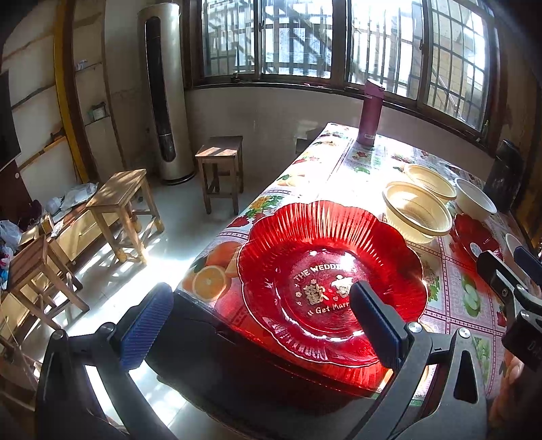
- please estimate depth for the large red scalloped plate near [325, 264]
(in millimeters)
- 241 mm.
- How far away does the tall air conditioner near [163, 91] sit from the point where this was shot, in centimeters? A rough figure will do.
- 130 cm.
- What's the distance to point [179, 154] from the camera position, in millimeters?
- 1709 mm.
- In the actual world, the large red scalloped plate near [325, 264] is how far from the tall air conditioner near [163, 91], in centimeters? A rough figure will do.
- 174 cm.
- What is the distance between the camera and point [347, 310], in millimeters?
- 194 mm.
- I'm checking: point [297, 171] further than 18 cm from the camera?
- Yep.
